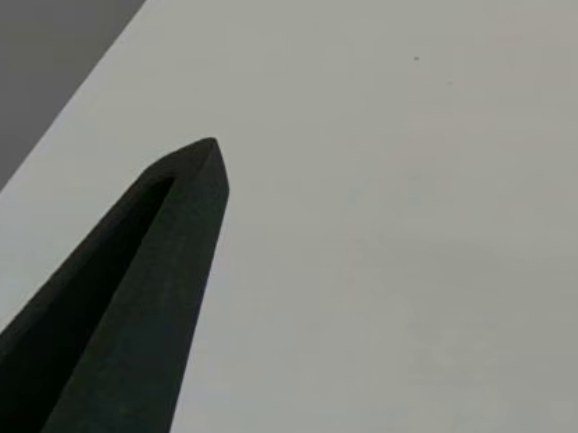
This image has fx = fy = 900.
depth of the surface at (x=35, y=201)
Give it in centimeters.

44.8

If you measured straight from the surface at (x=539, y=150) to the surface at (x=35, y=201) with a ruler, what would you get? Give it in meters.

0.241

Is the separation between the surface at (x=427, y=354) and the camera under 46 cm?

yep

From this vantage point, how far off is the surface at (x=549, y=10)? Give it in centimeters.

56.2

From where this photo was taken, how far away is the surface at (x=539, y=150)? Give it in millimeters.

449

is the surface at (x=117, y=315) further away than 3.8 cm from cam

yep

